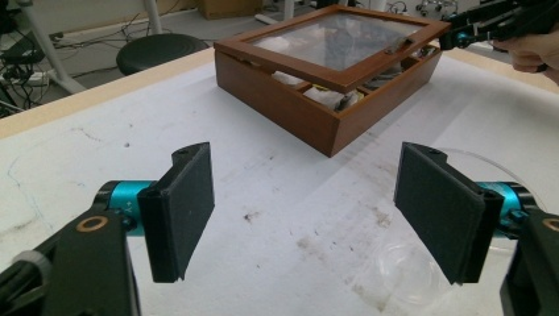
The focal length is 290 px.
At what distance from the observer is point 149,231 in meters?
0.08

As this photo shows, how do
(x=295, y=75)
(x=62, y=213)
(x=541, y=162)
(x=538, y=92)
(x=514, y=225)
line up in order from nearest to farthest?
(x=514, y=225) → (x=62, y=213) → (x=295, y=75) → (x=541, y=162) → (x=538, y=92)

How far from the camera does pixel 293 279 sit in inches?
8.12

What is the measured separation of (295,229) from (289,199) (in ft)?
0.10

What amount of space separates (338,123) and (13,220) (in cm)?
28.2

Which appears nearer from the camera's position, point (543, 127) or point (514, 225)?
point (514, 225)

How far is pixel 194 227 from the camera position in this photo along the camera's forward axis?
90mm

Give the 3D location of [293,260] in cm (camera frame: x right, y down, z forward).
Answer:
(1.0, 7.8, 21.7)

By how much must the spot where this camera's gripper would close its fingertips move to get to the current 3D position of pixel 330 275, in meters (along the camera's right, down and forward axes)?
(0.028, 0.080, 0.097)

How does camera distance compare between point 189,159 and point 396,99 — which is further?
point 396,99

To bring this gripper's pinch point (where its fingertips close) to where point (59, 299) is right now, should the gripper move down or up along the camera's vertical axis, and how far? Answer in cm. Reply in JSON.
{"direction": "down", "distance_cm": 1.6}

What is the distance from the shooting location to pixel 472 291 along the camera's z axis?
208 millimetres

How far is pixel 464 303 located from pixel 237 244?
0.17 m

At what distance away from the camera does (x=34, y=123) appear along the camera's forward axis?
1.055 feet

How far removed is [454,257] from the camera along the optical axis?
0.08 meters

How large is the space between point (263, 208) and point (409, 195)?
161mm

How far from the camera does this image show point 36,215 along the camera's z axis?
232mm

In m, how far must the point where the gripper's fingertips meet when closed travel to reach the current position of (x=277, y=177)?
0.16

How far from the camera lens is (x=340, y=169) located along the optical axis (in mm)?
290

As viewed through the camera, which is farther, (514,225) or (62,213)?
(62,213)

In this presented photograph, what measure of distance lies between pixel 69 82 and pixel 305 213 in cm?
169.5

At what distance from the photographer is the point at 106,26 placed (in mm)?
2169

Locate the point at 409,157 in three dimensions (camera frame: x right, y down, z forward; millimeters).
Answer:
(47, 0, 104)

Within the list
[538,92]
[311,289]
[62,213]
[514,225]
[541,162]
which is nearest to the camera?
[514,225]

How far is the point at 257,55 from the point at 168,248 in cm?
28.5

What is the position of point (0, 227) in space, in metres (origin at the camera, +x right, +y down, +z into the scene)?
(-0.218, 0.054, 0.223)

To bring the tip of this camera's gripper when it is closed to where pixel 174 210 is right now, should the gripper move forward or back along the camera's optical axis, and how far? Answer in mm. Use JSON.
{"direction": "back", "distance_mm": 36}
